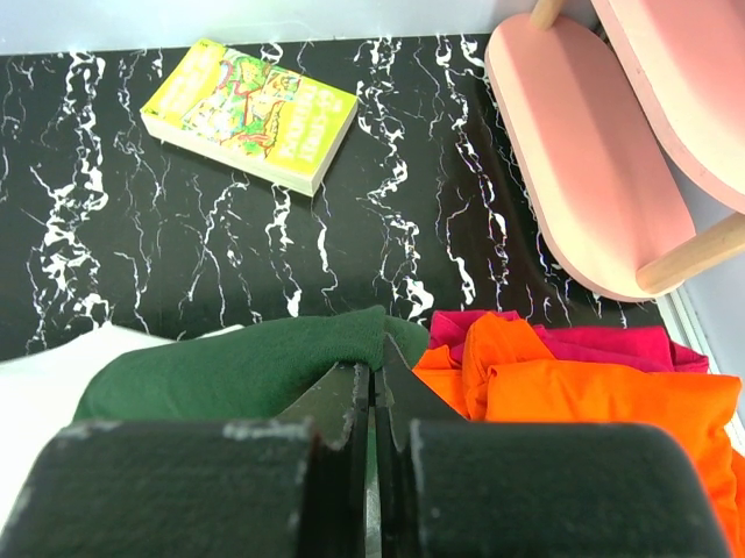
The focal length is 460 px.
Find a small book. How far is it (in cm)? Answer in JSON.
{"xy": [257, 116], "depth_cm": 49.1}
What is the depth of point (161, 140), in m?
0.50
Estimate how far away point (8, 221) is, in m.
0.45
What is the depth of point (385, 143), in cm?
52.9
